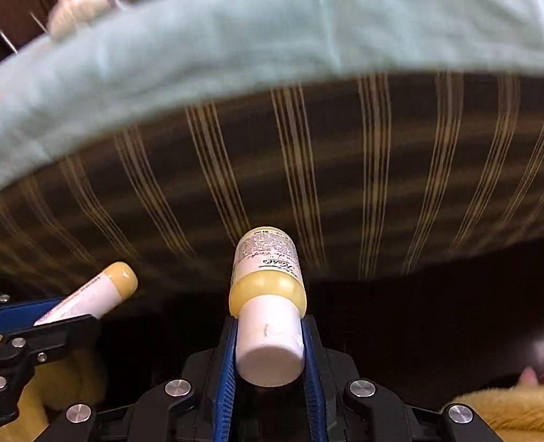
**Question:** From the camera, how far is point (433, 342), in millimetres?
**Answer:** Roughly 401mm.

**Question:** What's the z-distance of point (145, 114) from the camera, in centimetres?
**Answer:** Roughly 14.2cm.

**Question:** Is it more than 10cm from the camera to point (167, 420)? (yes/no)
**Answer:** No.

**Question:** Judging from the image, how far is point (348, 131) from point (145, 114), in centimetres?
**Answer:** Roughly 9.6cm.

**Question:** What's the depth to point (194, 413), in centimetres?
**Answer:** Roughly 7.0cm.

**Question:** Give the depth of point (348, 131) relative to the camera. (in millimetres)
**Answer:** Roughly 150mm.

